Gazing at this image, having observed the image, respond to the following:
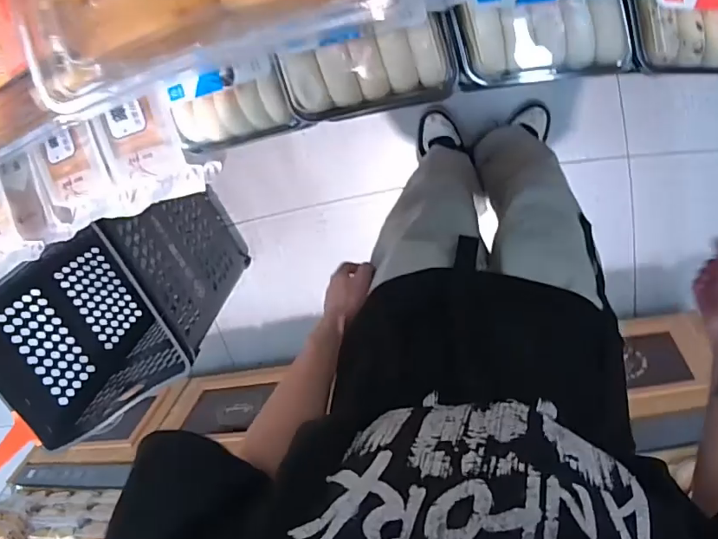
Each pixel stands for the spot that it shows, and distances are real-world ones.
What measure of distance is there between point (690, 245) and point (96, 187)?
4.088 feet

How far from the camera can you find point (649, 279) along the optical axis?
1.220 metres

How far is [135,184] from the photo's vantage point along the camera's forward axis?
632 mm

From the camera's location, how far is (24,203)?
615 mm

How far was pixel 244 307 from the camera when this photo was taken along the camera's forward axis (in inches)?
56.52

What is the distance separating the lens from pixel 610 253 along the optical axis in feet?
4.003

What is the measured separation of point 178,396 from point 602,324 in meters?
1.197

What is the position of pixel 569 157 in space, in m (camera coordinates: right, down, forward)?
(0.477, -0.267, 1.133)

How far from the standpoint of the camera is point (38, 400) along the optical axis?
1014mm

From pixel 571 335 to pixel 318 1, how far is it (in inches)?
16.23

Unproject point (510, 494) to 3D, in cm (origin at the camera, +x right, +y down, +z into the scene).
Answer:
(8.2, 11.7, 25.7)

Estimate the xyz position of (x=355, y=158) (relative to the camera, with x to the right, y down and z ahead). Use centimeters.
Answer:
(-0.6, -26.8, 127.2)

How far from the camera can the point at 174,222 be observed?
1.125m

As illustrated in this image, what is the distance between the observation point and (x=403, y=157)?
1257 millimetres

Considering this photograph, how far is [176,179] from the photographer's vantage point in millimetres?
638
